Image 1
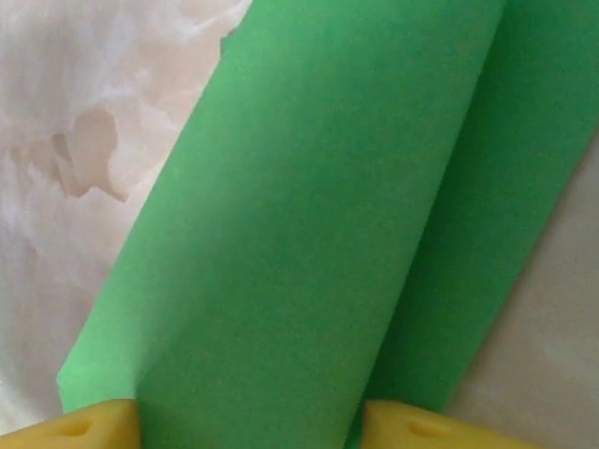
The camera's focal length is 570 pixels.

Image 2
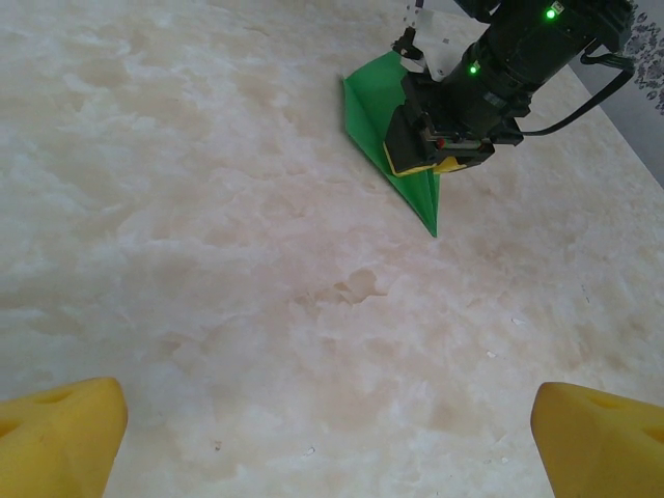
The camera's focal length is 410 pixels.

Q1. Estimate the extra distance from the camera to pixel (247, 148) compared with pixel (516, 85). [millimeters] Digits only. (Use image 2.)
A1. 76

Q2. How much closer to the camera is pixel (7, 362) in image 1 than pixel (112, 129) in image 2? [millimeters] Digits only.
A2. 90

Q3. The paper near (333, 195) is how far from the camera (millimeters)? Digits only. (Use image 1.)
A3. 76

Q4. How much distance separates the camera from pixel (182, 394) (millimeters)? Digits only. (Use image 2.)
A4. 244

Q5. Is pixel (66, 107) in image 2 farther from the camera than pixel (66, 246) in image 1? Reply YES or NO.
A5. YES.

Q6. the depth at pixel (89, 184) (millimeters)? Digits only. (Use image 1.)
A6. 166

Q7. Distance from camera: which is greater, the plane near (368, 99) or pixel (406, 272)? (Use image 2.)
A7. plane near (368, 99)

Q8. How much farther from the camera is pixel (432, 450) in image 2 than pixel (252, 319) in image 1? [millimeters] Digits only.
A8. 202

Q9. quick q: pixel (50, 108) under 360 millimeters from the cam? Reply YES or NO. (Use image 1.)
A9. YES.

